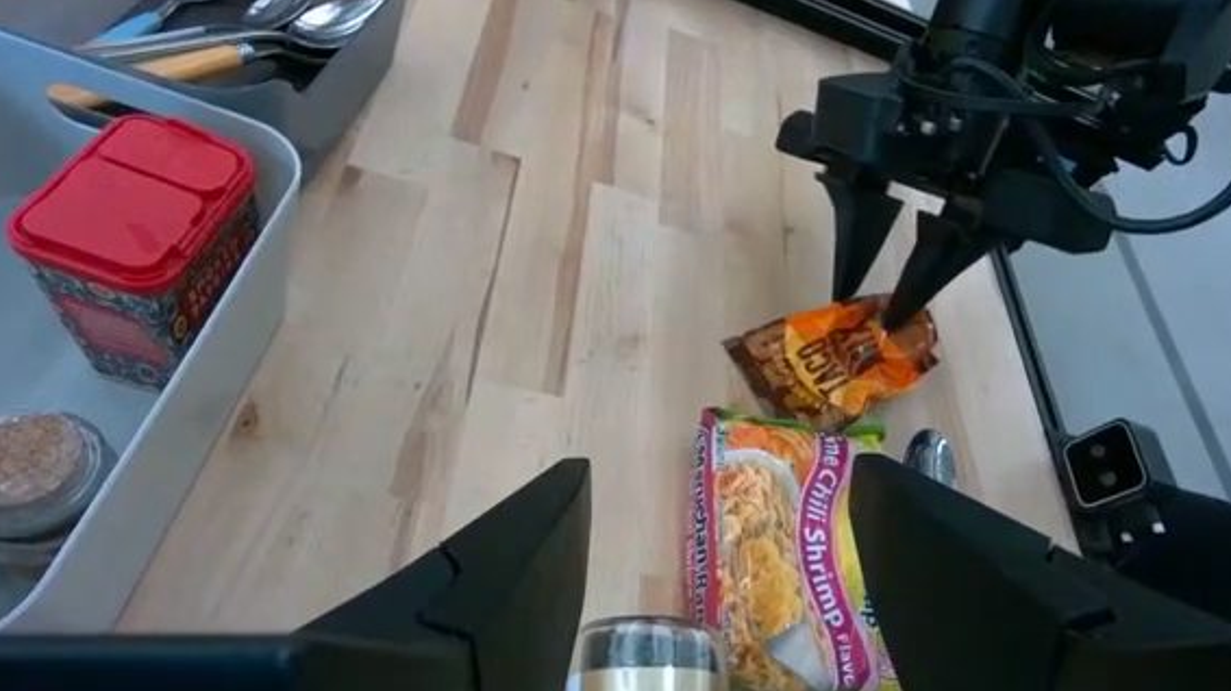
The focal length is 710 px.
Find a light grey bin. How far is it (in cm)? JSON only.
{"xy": [25, 368], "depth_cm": 26.1}
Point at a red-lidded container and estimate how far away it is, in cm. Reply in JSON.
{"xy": [135, 231], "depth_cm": 21.8}
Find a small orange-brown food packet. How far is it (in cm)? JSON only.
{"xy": [821, 361], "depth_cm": 39.6}
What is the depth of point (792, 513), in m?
0.310
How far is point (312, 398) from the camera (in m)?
0.298
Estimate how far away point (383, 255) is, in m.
0.348
